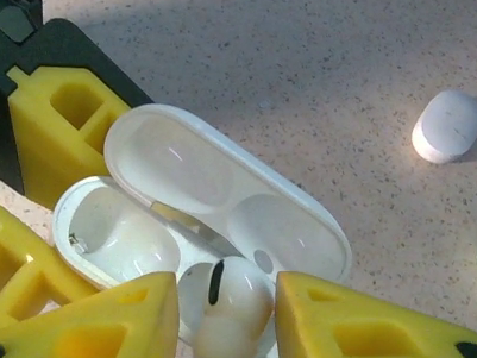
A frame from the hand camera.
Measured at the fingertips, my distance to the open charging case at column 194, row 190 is 0.022 m.
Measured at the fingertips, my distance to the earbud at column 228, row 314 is 0.007 m.
